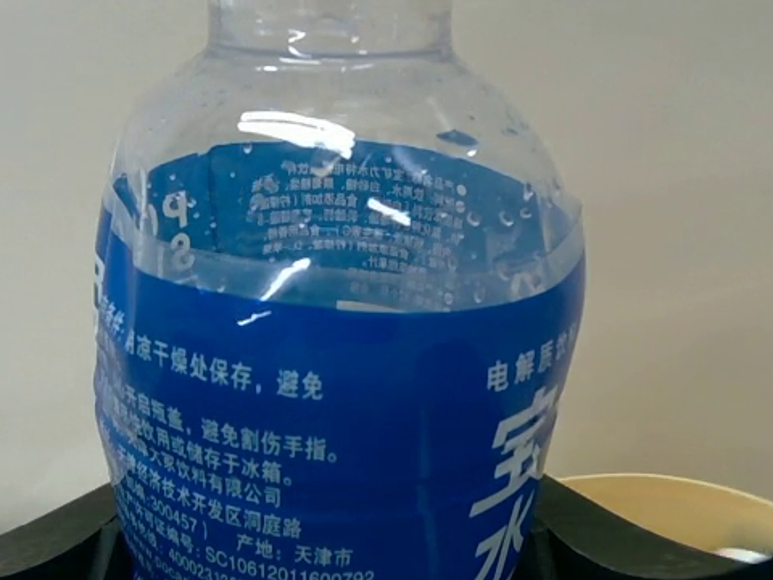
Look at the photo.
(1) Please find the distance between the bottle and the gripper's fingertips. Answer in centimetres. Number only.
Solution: 8.1
